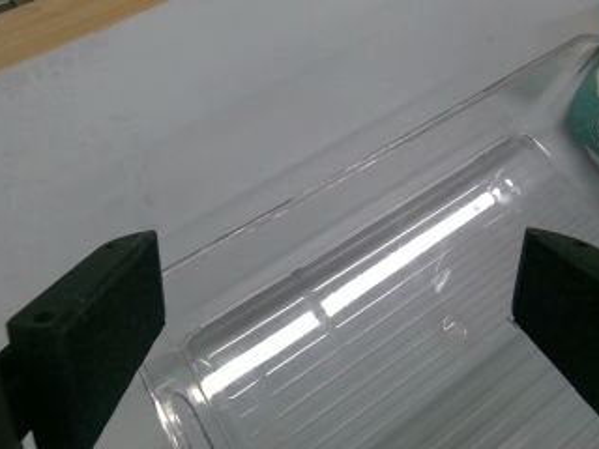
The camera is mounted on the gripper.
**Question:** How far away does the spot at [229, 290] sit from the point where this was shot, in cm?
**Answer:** 22.4 cm.

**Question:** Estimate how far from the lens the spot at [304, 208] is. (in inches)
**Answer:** 9.7 in.

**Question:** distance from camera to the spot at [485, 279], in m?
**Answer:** 0.225 m.

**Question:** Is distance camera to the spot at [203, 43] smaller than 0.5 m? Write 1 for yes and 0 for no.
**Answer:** 1

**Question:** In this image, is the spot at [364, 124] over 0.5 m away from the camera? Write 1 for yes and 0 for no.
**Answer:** 0

